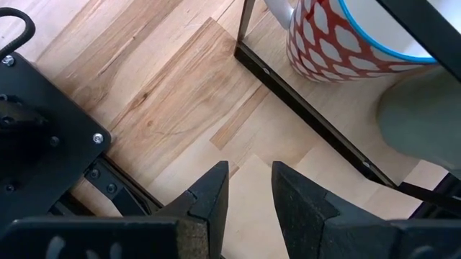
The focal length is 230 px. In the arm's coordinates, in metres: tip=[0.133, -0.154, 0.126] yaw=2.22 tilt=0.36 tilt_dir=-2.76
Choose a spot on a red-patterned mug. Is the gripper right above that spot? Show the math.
Red-patterned mug: pixel (349, 44)
Going straight down, the gripper lands at: (230, 148)
Offset right in the image ≈ 0.046 m
Offset up in the image ≈ 0.061 m
Image right, in the arm's axes = (cos(yaw), sin(yaw)) = (cos(2.22), sin(2.22)) = (-0.605, 0.797)
Image up, in the arm's axes = (-sin(yaw), cos(yaw)) = (-0.797, -0.605)
Move = offset right × image right + offset up × image up = 0.046 × (-0.605, 0.797) + 0.061 × (-0.797, -0.605) = (-0.076, 0.000) m
Target = tip + move = (0.133, -0.154) + (-0.076, 0.000) = (0.057, -0.154) m
Length of the move = √((-0.076)² + 0.000²) = 0.076 m
Lined up (within 0.02 m)? 0.076 ≥ 0.02, so no
